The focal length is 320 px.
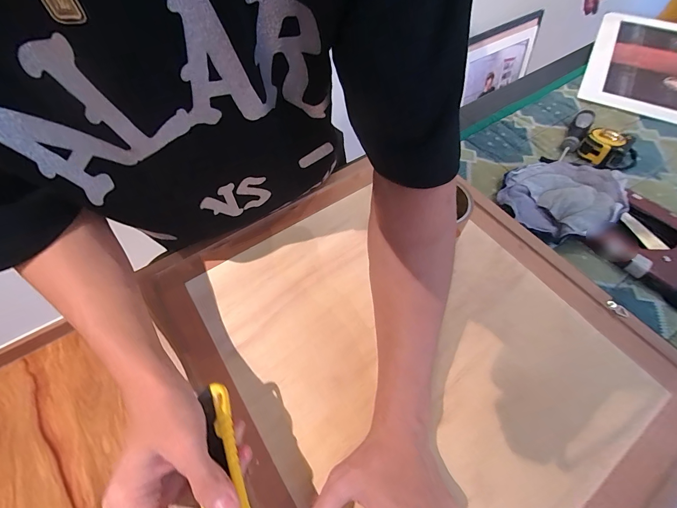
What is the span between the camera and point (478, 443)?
0.307 m

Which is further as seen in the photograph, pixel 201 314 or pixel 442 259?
pixel 201 314

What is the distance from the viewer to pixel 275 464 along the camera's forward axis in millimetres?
298

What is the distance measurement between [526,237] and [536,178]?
0.117 metres

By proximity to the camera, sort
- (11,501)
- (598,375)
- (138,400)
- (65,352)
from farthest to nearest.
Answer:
1. (65,352)
2. (11,501)
3. (598,375)
4. (138,400)

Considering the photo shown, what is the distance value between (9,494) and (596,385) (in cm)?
144.1

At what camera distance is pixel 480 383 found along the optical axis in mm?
333

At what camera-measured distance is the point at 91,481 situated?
3.044ft

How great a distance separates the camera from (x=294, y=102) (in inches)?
10.55

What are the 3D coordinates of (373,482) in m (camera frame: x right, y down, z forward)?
(0.027, 0.176, 0.248)

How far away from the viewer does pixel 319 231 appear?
44.1 centimetres

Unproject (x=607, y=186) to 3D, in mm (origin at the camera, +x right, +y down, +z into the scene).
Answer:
(370, -93, 443)

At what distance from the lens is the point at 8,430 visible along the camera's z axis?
999mm

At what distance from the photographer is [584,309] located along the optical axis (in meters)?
0.377

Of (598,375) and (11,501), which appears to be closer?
(598,375)

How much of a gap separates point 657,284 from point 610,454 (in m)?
0.222

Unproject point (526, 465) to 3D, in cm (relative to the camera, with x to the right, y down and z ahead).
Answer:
(17.3, 19.5, 29.7)

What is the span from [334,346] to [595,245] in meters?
0.368

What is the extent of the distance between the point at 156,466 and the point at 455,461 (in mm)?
251

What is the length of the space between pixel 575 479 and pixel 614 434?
61mm

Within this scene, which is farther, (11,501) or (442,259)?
(11,501)

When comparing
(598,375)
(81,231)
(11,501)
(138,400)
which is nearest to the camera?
(138,400)

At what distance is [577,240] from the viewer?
0.433 m
